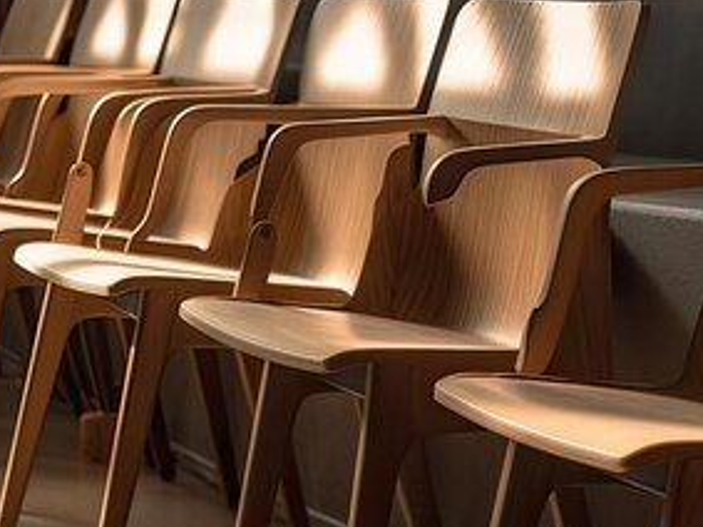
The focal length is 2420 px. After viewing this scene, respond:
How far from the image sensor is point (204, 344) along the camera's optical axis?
12.3 ft

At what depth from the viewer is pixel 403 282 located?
11.5 feet

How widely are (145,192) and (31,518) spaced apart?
25.5 inches

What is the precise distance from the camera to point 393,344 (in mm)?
3036

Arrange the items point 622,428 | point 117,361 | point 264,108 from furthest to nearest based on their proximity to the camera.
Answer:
point 117,361 > point 264,108 > point 622,428

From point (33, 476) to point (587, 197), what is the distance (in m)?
2.35

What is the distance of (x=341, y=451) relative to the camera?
14.0 feet

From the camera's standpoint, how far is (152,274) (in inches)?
146

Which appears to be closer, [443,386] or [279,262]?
[443,386]

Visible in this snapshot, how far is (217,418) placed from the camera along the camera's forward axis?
450cm

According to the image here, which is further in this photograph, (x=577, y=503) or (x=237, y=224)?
(x=237, y=224)

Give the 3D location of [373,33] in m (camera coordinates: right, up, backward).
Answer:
(0.04, 0.38, -3.95)

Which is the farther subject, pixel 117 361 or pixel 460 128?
pixel 117 361

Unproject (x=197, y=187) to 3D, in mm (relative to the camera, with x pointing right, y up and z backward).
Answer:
(-279, 138, -4407)

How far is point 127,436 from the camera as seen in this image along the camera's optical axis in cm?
371

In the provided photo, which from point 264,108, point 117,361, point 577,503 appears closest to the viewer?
point 577,503

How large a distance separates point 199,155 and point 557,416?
1.94 meters

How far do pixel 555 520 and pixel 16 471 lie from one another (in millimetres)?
1057

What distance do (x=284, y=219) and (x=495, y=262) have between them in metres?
0.70

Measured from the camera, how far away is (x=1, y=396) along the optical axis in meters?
5.95

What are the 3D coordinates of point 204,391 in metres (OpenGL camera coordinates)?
(-0.27, -0.24, -4.49)

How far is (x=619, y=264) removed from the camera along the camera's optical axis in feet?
11.1

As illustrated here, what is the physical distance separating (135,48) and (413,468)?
68.8 inches
